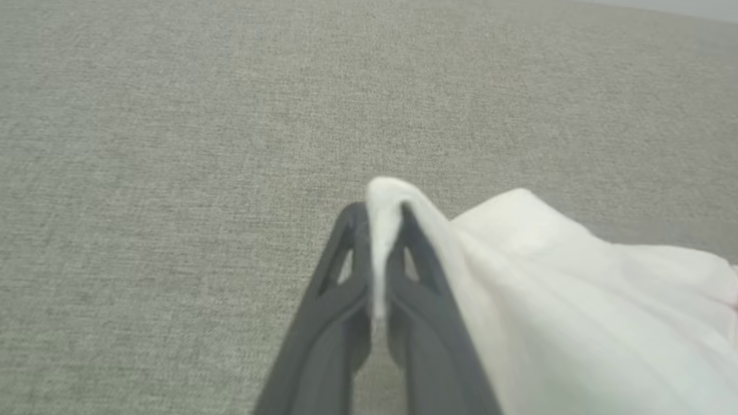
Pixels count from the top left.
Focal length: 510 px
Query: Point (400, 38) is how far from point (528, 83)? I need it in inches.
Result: 3.3
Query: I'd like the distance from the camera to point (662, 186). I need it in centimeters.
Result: 22.6
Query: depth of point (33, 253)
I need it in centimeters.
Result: 17.9
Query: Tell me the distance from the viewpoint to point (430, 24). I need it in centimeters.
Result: 32.6
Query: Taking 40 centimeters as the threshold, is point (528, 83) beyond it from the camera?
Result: no
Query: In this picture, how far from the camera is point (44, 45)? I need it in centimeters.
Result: 27.0
